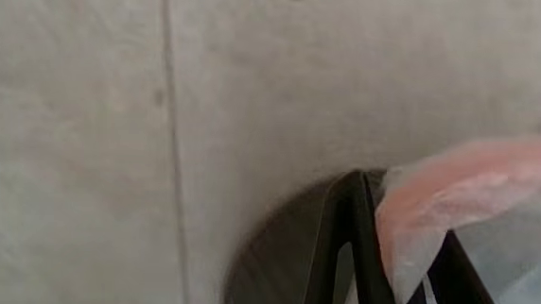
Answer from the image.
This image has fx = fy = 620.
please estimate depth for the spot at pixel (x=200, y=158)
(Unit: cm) 39.1
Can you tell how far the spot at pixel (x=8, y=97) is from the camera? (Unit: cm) 37.9
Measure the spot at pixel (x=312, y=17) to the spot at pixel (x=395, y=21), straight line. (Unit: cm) 5.2
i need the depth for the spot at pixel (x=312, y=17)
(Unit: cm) 38.5
